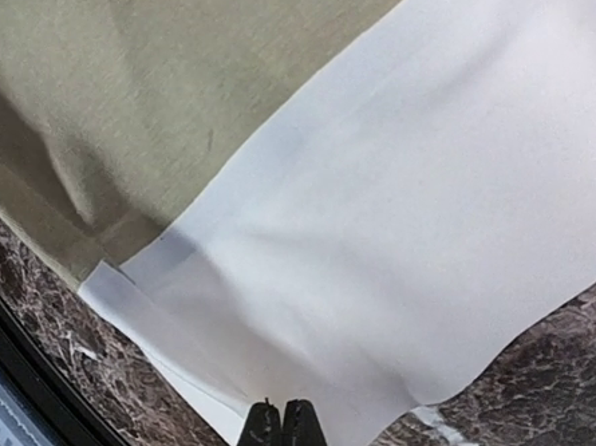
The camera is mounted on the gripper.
* **more distant: point 198,427 or point 442,391:** Point 198,427
